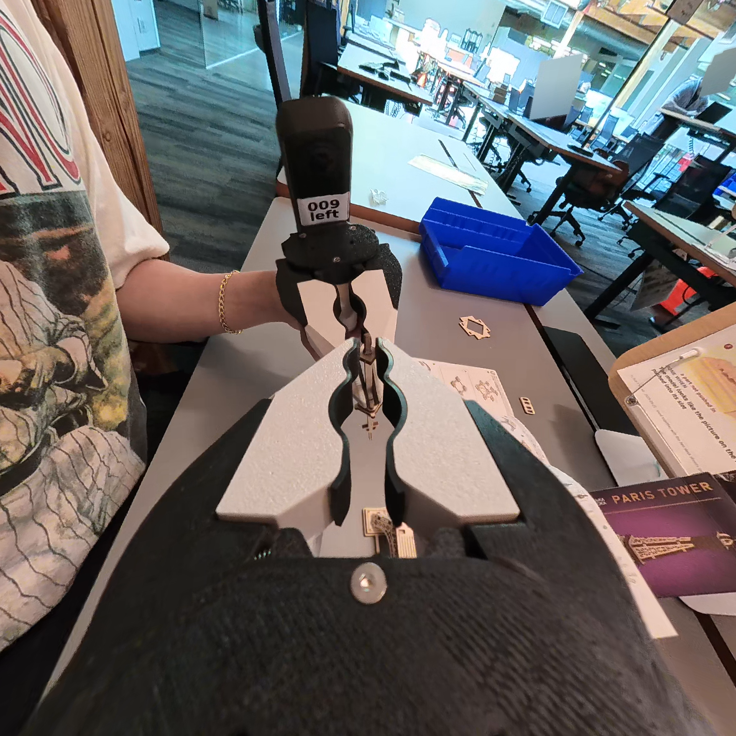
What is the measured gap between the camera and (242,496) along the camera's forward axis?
0.07m

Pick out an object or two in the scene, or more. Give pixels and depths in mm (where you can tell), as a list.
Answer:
- spire (369, 378)
- paper instruction sheet (477, 388): 473 mm
- clipboard (677, 398): 355 mm

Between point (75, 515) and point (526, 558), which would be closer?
point (526, 558)

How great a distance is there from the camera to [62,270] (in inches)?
8.75

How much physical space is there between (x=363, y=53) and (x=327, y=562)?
15.050 ft

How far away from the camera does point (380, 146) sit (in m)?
1.12

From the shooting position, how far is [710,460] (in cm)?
31.4

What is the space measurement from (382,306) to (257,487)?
158mm

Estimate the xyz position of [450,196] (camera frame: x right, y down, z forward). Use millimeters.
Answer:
(259, -539, 968)

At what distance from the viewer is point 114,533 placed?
283 millimetres

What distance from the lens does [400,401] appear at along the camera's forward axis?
0.10m

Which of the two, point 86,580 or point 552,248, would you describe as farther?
point 552,248

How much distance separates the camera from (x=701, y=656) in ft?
1.01

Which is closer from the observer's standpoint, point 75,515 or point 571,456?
point 75,515

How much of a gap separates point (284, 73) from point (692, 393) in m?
1.49

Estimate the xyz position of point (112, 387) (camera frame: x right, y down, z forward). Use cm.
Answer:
(-21.3, 1.6, 25.7)

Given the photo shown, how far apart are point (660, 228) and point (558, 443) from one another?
74.73 inches

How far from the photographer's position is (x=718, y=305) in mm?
1382
